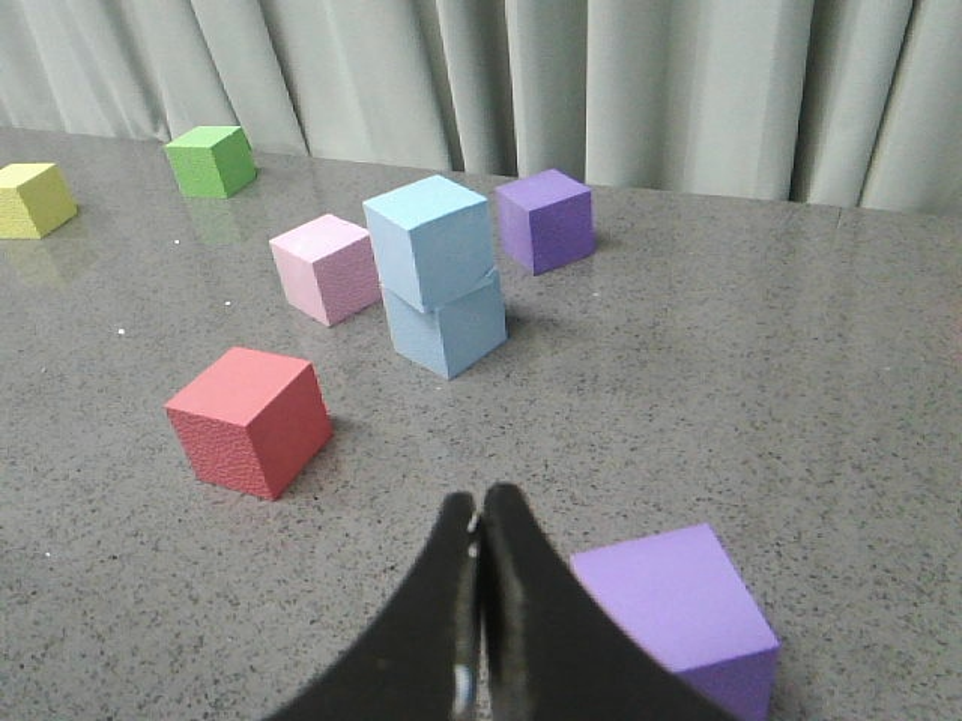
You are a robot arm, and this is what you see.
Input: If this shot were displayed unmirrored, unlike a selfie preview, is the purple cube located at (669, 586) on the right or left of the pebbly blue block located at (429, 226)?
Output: Right
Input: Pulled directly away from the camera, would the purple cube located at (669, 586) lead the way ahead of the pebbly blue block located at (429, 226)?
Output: No
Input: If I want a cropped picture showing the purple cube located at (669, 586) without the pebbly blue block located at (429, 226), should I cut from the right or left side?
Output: Left
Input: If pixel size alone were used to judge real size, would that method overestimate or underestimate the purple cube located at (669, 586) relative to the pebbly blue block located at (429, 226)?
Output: Overestimate
